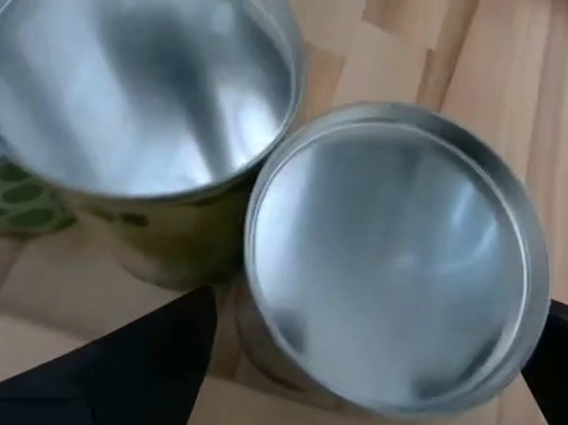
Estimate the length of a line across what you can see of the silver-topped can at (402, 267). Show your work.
Actual size ≈ 6.8 cm
Endpoints: (246, 221), (547, 310)
Apparent size = sqrt((547 - 246)^2 + (310 - 221)^2) = 314 px
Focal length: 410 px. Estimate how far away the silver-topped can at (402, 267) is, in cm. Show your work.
Distance = focal length * actual size / apparent size = 410 * 6.8 / 314 = 8.9 cm
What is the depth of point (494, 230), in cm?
9.7
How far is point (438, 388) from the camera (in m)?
0.082
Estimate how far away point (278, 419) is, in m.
0.122
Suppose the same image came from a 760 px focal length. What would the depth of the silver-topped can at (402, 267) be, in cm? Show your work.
Distance = focal length * actual size / apparent size = 760 * 6.8 / 314 = 16.5 cm
